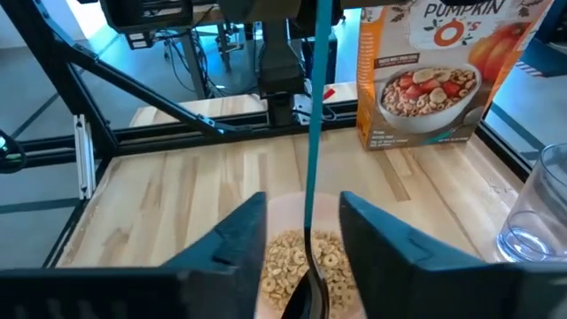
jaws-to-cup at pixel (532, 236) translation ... 10.7 inches to the right, 5.5 inches down and 7.0 inches forward.
